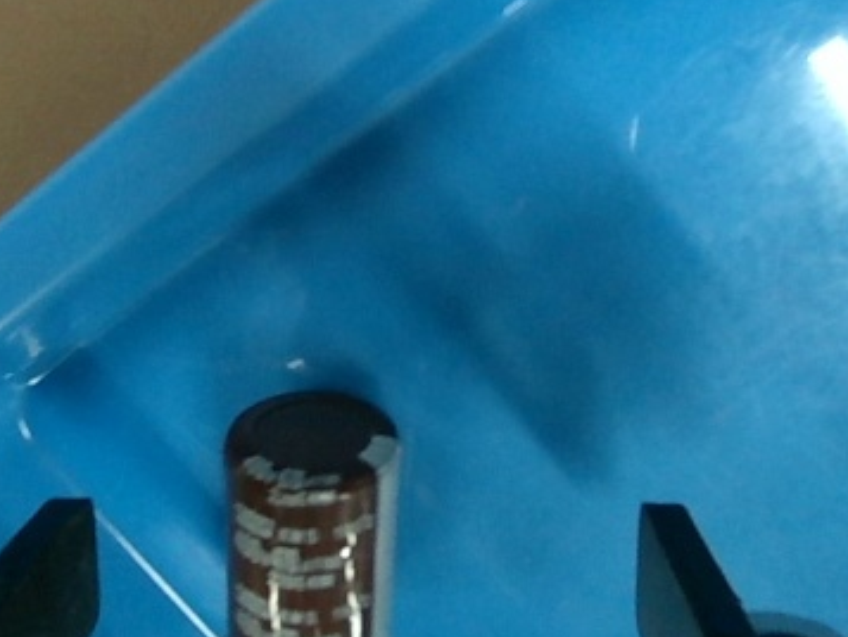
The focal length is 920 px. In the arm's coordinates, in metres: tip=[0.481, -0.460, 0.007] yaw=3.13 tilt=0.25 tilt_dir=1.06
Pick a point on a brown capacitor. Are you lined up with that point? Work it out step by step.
Brown capacitor: at (307, 545)
Going straight down, the gripper lands at: (367, 553)
Gap right in the image ≈ -0.006 m
Gap up in the image ≈ 0.013 m
Image right, in the arm's axes = (cos(yaw), sin(yaw)) = (cos(3.13), sin(3.13)) = (-1.000, 0.012)
Image up, in the arm's axes = (-sin(yaw), cos(yaw)) = (-0.012, -1.000)
Move = gap right × image right + gap up × image up = -0.006 × (-1.000, 0.012) + 0.013 × (-0.012, -1.000) = (0.006, -0.013) m
New position = tip + move = (0.481, -0.460) + (0.006, -0.013) = (0.487, -0.473) m
Distance to move = √(0.006² + (-0.013)²) = 0.014 m
Lined up (within 0.02 m)? 0.014 < 0.02, so yes
